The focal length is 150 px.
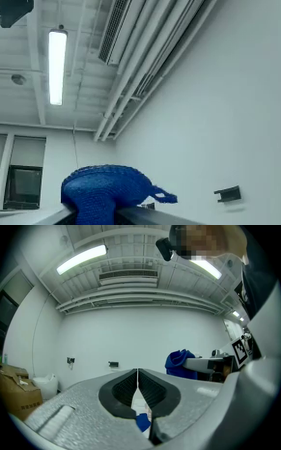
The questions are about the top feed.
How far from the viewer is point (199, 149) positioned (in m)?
1.367

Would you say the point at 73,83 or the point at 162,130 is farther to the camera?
the point at 73,83

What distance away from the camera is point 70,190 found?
77mm

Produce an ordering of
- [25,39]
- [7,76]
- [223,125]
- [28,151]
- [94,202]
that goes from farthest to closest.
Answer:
[28,151] → [7,76] → [25,39] → [223,125] → [94,202]

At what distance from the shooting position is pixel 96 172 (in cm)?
9.1

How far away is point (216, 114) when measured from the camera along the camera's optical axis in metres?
1.271

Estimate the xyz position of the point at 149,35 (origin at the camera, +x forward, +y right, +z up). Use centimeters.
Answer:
(143.4, 11.4, 77.0)

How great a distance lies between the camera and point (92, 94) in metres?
2.433

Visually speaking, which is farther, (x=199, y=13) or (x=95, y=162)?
(x=95, y=162)

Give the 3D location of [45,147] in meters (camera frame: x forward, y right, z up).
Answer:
(2.438, -1.870, -0.682)

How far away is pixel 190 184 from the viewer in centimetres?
135.1

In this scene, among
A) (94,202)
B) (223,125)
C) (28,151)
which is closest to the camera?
(94,202)

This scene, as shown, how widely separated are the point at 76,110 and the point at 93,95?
537 millimetres

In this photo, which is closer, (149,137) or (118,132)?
(149,137)

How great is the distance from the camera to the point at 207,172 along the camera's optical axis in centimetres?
122.4

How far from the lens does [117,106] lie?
2.485 meters

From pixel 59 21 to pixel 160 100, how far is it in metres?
1.580

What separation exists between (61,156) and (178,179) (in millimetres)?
2209

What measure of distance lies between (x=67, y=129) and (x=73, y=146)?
423mm

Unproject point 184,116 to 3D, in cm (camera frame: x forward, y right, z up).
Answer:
(159.9, 47.4, -3.6)

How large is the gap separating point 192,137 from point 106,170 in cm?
148.8

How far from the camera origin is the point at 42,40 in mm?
1463

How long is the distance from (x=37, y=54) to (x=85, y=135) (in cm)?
205.0
